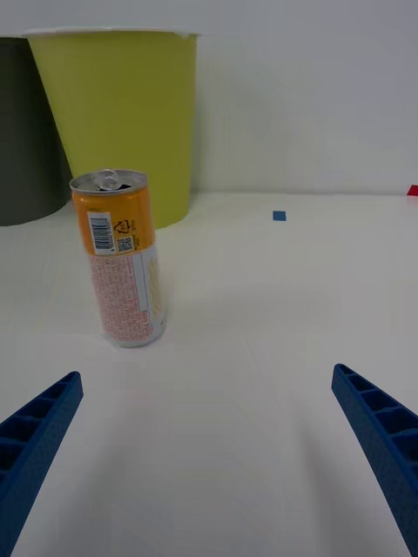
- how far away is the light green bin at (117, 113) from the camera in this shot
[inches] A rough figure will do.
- Somewhere near 15 inches.
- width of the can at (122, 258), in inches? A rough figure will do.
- Close to 2 inches.
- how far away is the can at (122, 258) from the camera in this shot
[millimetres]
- Around 233 millimetres.
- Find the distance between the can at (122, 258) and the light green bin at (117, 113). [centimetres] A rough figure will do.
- roughly 23 centimetres
